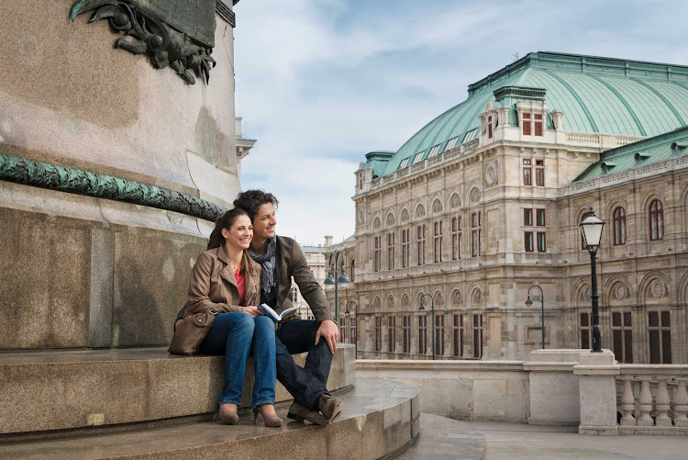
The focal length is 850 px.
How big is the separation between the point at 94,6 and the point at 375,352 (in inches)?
2306

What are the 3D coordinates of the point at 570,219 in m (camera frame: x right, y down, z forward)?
(12.04, -0.54, 45.28)

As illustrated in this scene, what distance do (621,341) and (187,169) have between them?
124 feet

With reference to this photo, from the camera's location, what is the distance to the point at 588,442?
37.3 feet

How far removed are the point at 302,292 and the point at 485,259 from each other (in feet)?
142

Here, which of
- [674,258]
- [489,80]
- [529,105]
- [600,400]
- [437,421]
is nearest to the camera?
[437,421]

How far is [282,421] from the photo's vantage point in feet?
15.3

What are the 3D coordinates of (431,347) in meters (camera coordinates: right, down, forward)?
(5.54, 7.43, 53.81)

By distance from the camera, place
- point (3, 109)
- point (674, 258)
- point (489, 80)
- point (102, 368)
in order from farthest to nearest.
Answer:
1. point (489, 80)
2. point (674, 258)
3. point (3, 109)
4. point (102, 368)

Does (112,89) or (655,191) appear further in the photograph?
(655,191)

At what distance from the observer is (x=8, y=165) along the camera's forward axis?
499 centimetres

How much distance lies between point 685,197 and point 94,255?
36.3m

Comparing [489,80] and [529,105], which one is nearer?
[529,105]

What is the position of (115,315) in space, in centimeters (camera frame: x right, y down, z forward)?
(-144, 54, 534)

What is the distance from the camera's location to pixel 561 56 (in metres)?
56.5

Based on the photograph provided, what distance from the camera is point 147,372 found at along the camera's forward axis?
4.38 meters

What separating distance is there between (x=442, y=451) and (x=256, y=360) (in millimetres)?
1934

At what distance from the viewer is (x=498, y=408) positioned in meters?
13.4

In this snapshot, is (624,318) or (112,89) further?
(624,318)

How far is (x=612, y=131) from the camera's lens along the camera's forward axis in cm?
4944

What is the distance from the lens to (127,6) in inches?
235

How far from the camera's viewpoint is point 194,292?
4.94 metres

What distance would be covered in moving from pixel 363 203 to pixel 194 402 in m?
61.3
